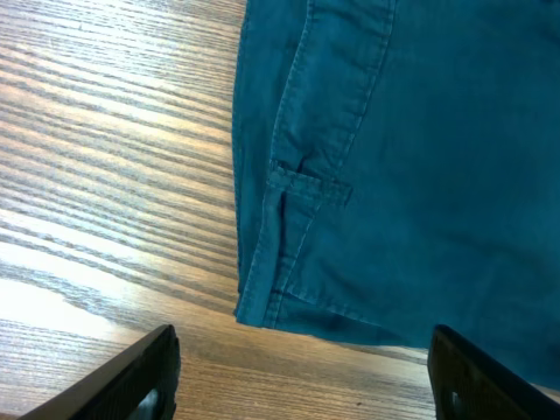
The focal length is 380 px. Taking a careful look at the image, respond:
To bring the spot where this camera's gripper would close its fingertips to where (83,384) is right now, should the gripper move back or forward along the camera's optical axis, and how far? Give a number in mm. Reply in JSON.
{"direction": "back", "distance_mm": 28}

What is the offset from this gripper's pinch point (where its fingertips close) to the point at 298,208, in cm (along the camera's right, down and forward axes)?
(0.3, -3.5, 10.1)

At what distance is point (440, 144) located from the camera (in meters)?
0.191

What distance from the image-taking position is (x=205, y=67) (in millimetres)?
194

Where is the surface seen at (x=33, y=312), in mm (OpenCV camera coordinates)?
(-141, 58, 226)

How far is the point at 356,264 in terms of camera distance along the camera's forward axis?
204mm

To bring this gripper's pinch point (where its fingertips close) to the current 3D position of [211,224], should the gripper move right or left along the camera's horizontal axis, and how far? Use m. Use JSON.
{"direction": "left", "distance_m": 0.043}

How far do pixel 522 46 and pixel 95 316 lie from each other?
27.4 centimetres

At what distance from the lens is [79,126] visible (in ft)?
0.664

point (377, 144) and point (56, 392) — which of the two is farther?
point (56, 392)

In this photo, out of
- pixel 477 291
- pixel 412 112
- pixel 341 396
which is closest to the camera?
pixel 412 112

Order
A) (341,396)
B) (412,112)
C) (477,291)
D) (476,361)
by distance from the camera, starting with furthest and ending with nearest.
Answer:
(341,396) > (477,291) > (412,112) > (476,361)

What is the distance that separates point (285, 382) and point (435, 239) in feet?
0.409

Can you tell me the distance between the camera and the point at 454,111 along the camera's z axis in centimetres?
18.7

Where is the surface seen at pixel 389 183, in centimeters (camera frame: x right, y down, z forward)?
(5.7, -1.4, 19.5)

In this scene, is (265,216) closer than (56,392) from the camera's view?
Yes

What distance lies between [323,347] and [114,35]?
20.3cm

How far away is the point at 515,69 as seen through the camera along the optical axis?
0.184 meters

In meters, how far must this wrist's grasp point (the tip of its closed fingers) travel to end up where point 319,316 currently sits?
0.117

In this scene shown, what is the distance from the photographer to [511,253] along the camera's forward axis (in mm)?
204

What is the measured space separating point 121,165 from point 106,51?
5.6 centimetres

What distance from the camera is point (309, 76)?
184 mm

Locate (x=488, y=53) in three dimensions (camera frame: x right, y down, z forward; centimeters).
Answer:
(10.5, -7.9, 18.3)

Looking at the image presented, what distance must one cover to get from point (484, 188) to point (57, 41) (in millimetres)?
231

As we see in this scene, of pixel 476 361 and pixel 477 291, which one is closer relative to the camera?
pixel 476 361

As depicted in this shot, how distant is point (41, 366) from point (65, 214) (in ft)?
0.317

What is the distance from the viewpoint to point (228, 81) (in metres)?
0.195
